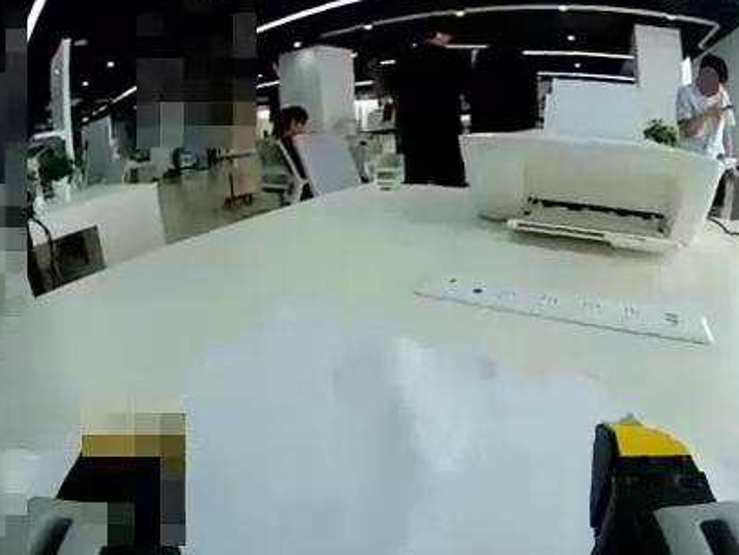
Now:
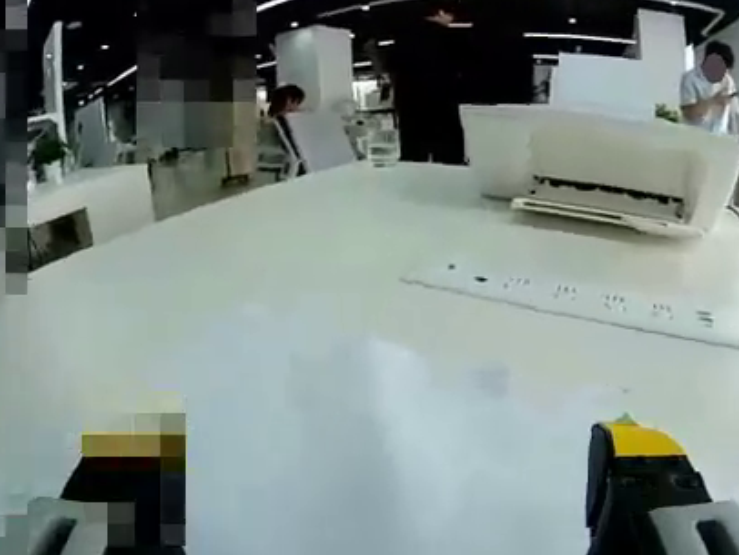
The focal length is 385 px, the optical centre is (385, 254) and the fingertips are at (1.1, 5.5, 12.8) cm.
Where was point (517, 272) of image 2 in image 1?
[512, 284]
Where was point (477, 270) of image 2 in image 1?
[475, 283]
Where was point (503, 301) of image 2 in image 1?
[499, 309]
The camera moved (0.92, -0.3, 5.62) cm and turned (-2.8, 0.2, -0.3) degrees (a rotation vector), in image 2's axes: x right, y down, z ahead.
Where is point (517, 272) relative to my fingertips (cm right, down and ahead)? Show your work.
In image 1: (512, 284)
Lens distortion: small
Without the rotation = (512, 284) rotated by (2.8, -0.2, 0.3) degrees = (510, 266)
Disparity in x = 510 - 517 = -7 px, too small to triangulate
Depth ≈ 33.0 cm
Right of the camera ≈ 11.9 cm
Down from the camera ≈ 1.6 cm
Offset = (right, down, depth) - fingertips = (11.9, 1.6, 33.0) - (1.1, 5.5, 12.8) = (10.8, -3.9, 20.2) cm
Between the fingers? no
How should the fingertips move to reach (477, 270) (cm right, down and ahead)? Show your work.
In image 1: (475, 283)
Lens distortion: small
Without the rotation = (475, 283) rotated by (2.8, -0.2, 0.3) degrees = (473, 265)
Disparity in y = 265 - 270 = -5 px, too small to triangulate
Depth ≈ 33.7 cm
Right of the camera ≈ 8.3 cm
Down from the camera ≈ 1.4 cm
Offset = (right, down, depth) - fingertips = (8.3, 1.4, 33.7) - (1.1, 5.5, 12.8) = (7.2, -4.1, 20.9) cm
Between the fingers? no
